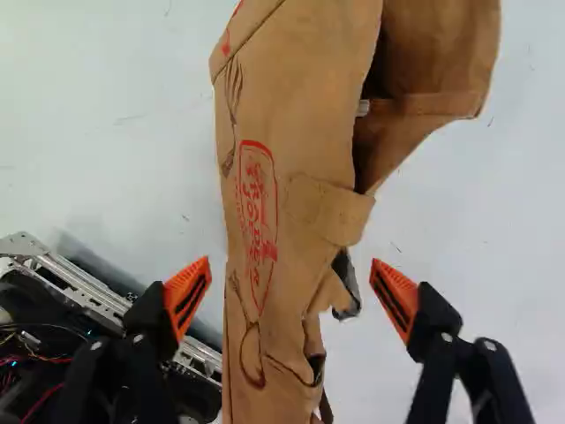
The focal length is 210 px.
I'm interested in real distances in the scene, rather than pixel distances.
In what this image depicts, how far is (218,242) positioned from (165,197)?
0.430ft

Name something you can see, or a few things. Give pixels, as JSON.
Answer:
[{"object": "crumpled bag", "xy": [291, 203]}]

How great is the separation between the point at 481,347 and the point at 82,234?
62.6 centimetres

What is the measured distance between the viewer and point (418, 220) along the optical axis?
396mm

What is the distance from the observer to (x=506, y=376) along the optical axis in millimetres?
86

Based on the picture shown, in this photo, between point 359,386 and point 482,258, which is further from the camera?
point 359,386

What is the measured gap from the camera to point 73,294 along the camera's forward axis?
14.88 inches

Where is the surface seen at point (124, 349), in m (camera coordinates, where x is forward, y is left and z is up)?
(0.101, 0.082, -0.063)

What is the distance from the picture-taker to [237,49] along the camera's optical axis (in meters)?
0.137

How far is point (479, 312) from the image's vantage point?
467mm

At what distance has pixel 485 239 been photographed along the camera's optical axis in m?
0.405

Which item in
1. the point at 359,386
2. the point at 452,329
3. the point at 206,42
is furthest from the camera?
the point at 359,386

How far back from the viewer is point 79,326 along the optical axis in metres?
0.370

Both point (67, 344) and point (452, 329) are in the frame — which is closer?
point (452, 329)

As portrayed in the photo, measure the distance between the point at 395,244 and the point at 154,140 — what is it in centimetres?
48.5

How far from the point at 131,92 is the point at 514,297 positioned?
33.65 inches

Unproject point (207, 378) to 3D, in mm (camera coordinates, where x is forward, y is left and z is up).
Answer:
(427, 171, -324)

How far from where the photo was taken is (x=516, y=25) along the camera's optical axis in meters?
0.285
